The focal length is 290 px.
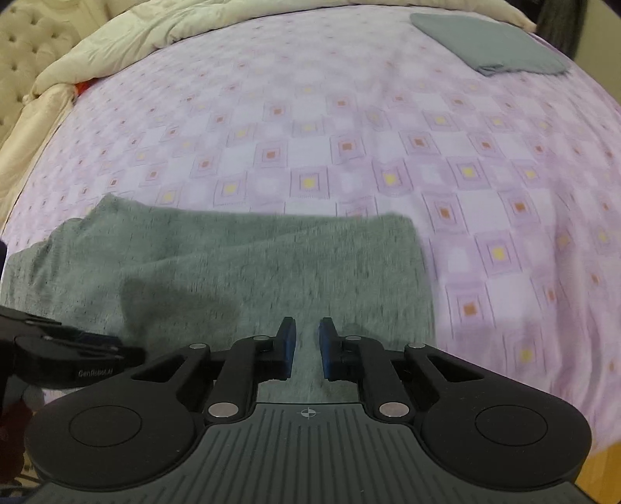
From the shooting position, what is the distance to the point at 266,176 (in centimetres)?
26.4

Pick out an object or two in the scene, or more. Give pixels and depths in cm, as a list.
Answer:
- cream duvet (163, 35): 54.6 cm
- purple checked bedsheet (349, 128): 27.8 cm

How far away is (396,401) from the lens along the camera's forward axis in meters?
0.059

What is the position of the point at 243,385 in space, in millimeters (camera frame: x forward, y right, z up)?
(66, -16, -31)

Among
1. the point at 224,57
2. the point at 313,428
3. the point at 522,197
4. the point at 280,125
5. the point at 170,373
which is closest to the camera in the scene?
the point at 313,428

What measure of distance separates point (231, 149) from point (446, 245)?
9.34 inches

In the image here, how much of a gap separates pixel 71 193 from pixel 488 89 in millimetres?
662

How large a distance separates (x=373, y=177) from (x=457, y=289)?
0.396ft

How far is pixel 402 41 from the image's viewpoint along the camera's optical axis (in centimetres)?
36.9

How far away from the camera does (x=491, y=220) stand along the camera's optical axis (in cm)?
20.4

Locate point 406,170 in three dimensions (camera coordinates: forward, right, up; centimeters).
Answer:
(24.0, 8.8, 8.1)

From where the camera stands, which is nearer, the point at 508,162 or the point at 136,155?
the point at 508,162

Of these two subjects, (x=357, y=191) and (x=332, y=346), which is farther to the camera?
(x=357, y=191)

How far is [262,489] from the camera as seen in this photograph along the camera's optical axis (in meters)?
0.036

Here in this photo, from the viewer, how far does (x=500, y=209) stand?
0.682ft

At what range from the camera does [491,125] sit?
256 mm

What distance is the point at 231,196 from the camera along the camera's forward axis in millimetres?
259

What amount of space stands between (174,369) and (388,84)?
37.6 centimetres
